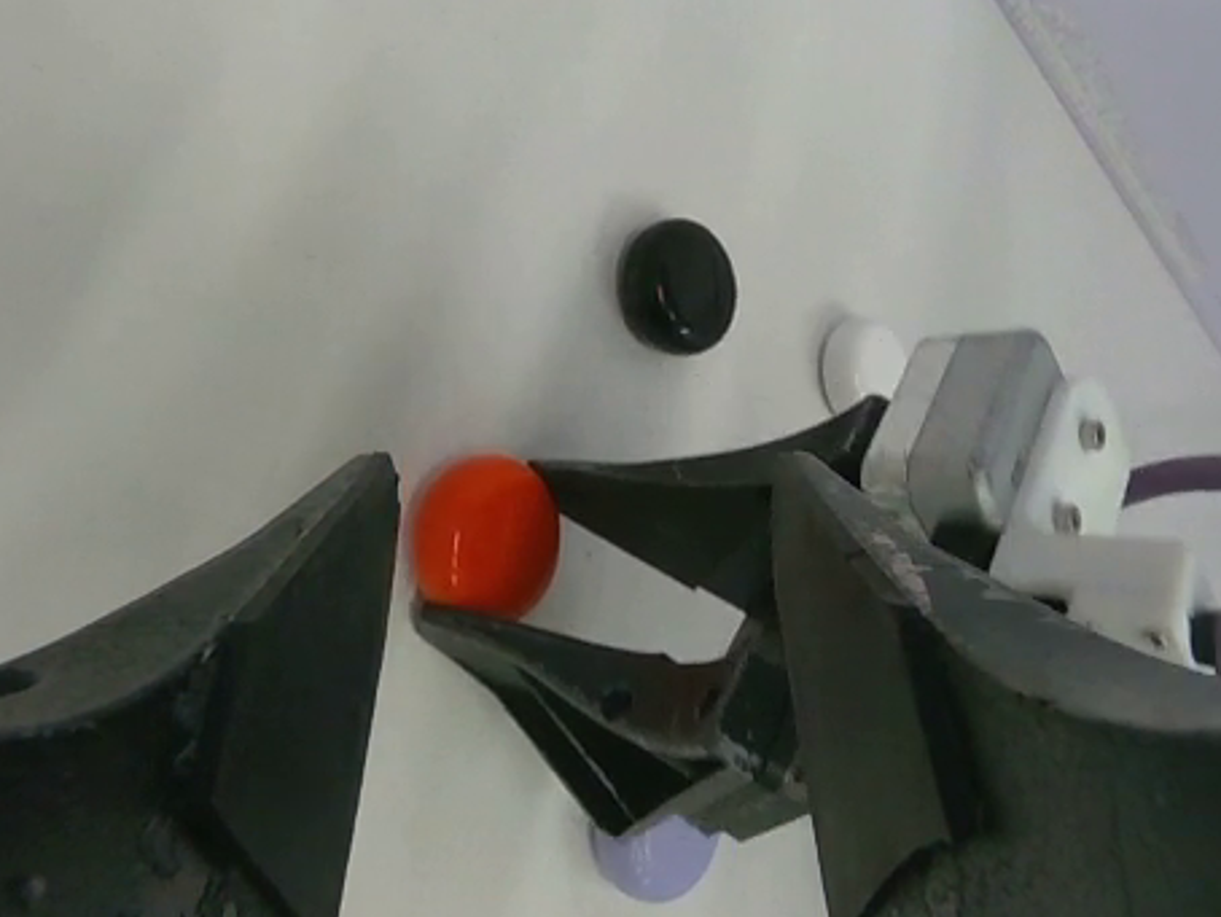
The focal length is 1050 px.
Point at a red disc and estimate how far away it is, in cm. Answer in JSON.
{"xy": [488, 514], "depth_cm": 29.0}
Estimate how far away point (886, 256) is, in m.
0.505
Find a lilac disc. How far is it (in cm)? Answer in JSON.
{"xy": [654, 864], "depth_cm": 32.4}
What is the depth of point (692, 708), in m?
0.214
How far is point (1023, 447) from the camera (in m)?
0.174
